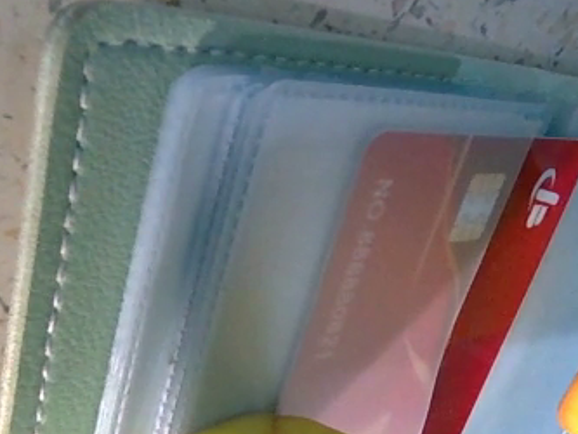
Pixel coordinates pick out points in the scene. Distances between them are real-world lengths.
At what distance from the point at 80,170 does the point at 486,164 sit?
0.058 metres

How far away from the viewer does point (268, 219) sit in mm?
77

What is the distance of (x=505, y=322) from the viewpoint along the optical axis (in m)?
0.122

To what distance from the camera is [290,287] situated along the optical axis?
0.276ft

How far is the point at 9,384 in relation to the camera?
7.6cm

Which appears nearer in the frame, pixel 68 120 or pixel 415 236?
pixel 68 120

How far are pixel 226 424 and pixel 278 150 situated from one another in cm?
3.7

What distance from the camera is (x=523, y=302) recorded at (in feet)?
0.429

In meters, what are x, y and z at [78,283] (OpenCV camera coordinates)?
(-0.023, 0.007, 0.073)

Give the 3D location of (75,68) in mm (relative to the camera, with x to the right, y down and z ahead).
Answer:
(-20, -14, 63)

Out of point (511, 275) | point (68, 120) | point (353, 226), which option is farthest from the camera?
point (511, 275)

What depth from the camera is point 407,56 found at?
0.293 ft

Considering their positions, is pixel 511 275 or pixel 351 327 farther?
pixel 511 275

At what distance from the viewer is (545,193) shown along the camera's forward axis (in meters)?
0.110

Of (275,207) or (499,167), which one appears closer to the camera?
(275,207)

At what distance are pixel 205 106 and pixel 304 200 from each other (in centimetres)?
1.7

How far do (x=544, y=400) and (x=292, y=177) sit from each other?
11.3 cm

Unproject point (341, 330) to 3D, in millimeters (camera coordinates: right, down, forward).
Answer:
(7, 16, 94)

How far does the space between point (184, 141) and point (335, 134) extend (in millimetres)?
18

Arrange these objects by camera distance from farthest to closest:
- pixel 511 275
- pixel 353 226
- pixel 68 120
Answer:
pixel 511 275 > pixel 353 226 > pixel 68 120

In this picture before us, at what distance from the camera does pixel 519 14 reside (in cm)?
10.2

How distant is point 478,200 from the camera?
0.329ft

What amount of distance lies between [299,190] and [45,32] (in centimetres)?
3.2
